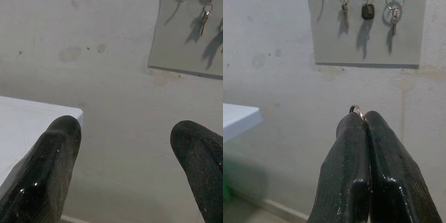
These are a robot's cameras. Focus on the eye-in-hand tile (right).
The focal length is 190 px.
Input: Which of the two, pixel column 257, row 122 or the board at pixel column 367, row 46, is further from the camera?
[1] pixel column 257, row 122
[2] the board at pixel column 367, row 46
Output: 1
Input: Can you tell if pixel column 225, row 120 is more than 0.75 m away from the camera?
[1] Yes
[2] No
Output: 2
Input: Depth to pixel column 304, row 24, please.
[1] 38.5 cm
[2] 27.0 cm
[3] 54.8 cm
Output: 3
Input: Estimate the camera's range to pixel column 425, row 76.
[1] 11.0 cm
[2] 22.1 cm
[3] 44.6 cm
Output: 3
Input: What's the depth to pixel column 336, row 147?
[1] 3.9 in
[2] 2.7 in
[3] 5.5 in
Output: 2
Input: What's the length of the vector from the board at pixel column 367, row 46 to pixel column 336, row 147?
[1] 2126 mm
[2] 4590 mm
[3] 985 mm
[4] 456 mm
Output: 4
